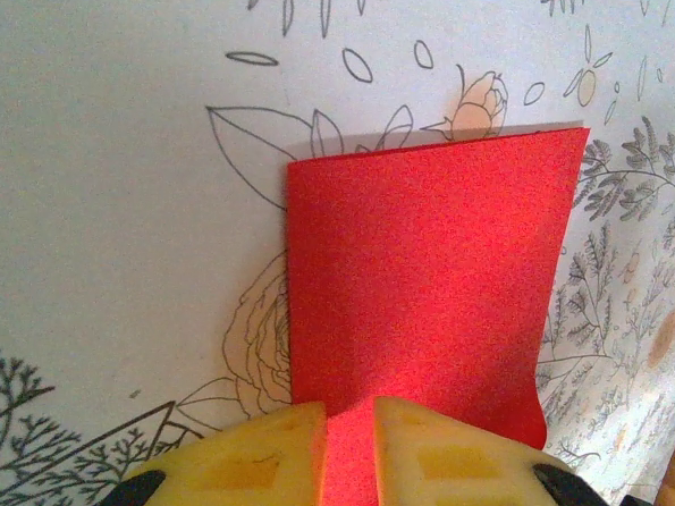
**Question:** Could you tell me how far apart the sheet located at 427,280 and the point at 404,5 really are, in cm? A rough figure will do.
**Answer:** ~5cm

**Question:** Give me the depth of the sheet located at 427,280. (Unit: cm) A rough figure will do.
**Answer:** ~10cm

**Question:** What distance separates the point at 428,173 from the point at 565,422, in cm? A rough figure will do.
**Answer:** ~16cm

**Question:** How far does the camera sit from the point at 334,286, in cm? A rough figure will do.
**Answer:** ~8cm

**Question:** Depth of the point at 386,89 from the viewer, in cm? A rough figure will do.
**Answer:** ~8cm

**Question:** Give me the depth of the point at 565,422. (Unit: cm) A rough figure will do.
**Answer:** ~19cm

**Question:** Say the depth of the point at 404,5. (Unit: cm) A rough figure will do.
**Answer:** ~8cm

